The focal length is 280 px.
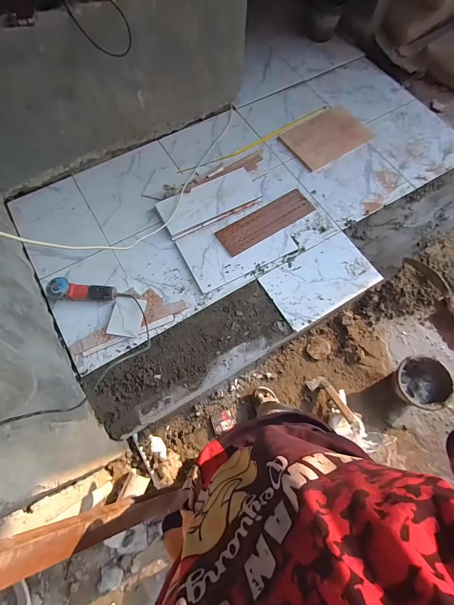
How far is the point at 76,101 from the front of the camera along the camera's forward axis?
125.3cm

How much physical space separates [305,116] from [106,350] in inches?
66.74

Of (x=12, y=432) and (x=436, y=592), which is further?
(x=12, y=432)

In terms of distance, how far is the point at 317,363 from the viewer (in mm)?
1428

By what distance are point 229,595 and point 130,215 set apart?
1.46 meters

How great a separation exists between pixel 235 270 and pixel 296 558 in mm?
1138

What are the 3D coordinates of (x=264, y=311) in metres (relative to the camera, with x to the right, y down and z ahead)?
(0.167, 0.039, 1.253)

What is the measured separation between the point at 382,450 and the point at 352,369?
1.221 ft

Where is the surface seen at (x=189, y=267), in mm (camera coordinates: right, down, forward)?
(-175, -162, 1301)

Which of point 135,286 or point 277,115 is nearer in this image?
point 135,286

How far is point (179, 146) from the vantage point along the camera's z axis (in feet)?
5.24

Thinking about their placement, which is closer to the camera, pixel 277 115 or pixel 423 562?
pixel 423 562

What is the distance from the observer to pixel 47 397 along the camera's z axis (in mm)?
830

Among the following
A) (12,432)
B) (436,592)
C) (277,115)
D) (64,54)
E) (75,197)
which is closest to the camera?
(436,592)

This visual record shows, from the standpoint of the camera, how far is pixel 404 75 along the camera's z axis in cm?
179.9

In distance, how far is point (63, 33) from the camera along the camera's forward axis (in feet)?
3.43

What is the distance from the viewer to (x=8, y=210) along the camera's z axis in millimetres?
1431

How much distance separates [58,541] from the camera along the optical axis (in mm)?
568

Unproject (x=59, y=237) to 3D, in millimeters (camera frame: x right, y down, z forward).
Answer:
(-792, -308, 1327)

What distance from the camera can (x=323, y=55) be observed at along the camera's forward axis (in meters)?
1.78

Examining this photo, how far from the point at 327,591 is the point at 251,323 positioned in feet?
3.54

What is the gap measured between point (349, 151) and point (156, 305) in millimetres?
1346

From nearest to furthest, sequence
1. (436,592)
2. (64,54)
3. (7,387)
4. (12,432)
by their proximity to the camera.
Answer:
1. (436,592)
2. (12,432)
3. (7,387)
4. (64,54)
